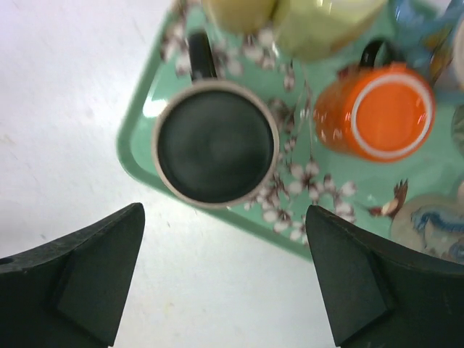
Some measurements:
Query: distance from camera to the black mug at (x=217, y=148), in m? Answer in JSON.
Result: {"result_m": 0.224}
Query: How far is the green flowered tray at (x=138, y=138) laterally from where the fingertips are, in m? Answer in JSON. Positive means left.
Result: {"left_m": 0.106}
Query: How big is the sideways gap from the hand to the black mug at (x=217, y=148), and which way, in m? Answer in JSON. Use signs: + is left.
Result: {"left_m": 0.008}
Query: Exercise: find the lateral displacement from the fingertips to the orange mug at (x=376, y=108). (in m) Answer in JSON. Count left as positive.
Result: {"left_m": -0.128}
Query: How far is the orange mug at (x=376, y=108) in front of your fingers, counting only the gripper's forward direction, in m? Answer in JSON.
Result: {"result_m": 0.116}
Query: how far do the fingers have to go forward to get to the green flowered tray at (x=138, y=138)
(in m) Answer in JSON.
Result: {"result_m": 0.166}
